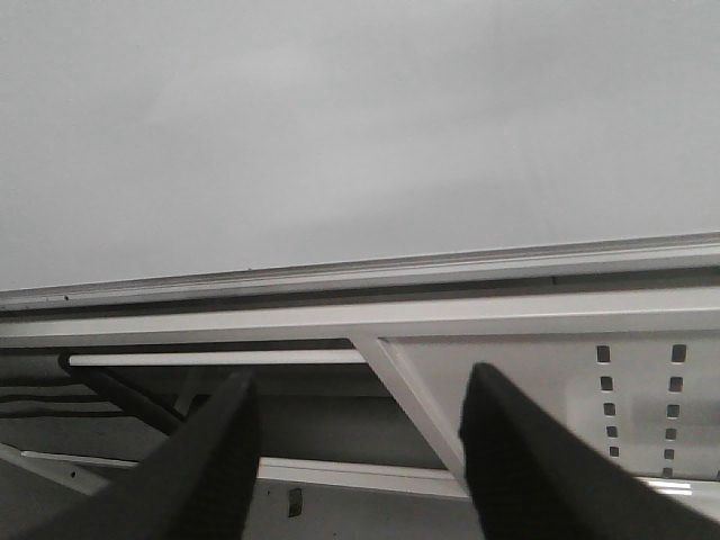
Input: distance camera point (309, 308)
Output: Approximately 35.6cm.
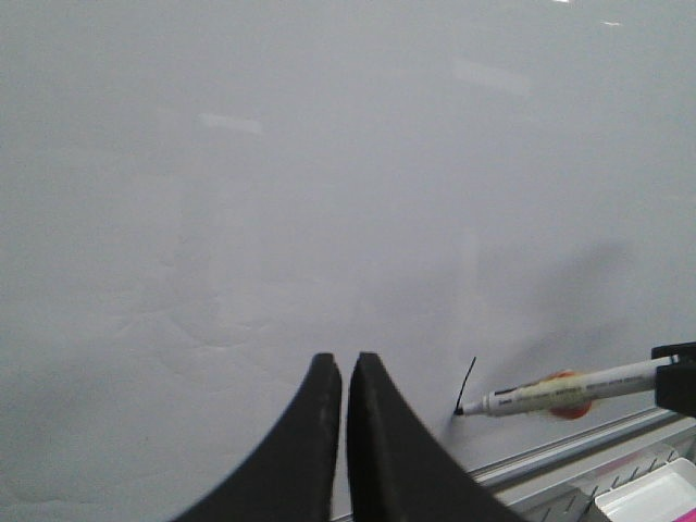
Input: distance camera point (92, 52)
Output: Approximately 16.2cm.
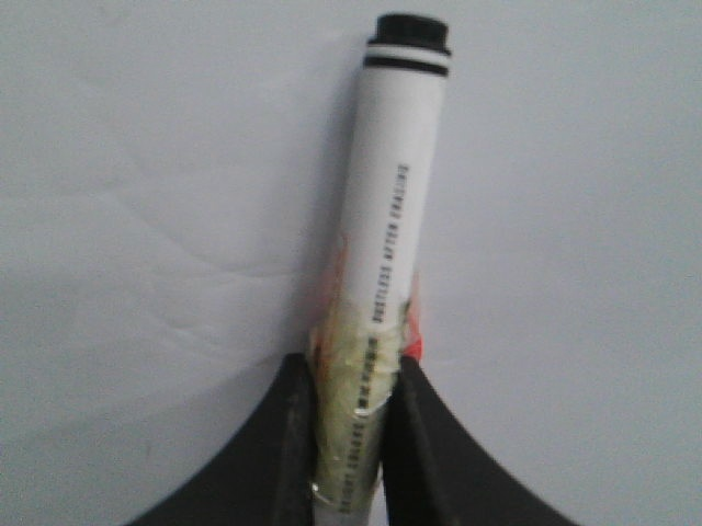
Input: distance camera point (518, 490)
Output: Approximately 7.1cm.
